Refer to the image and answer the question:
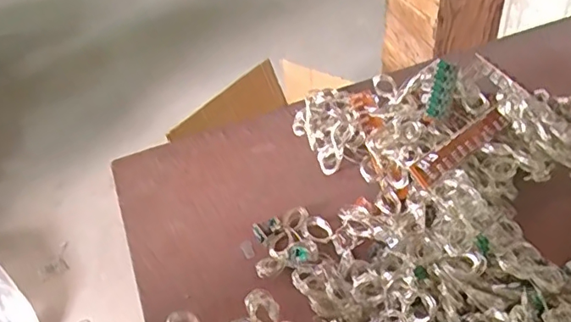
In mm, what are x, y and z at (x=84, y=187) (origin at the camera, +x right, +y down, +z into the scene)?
(-577, 77, 1519)

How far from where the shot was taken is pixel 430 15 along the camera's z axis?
4.036ft

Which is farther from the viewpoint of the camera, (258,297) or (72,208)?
(72,208)

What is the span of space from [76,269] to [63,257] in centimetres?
7.2

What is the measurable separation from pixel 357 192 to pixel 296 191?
0.054 meters

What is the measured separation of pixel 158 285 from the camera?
0.414m

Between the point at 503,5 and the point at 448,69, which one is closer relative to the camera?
the point at 448,69

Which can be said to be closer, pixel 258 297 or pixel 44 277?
pixel 258 297

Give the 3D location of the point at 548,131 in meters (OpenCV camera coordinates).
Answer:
(0.216, -0.024, 0.435)

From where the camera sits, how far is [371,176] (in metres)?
0.458

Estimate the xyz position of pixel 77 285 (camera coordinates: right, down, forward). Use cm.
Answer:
(-50.0, 30.1, 127.4)

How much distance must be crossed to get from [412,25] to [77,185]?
40.76 inches

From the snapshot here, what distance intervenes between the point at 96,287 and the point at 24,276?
0.262m

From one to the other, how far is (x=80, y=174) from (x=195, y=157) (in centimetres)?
119.2

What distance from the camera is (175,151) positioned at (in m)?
0.533

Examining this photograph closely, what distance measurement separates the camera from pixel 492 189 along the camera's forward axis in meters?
0.396

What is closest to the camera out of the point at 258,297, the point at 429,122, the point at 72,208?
the point at 258,297

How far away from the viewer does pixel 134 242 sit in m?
0.456

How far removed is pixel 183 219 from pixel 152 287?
68mm

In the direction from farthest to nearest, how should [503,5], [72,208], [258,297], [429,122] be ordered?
[72,208], [503,5], [429,122], [258,297]

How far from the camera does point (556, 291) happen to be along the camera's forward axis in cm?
33.0

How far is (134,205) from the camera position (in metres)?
0.487

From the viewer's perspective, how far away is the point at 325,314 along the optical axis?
1.165 ft
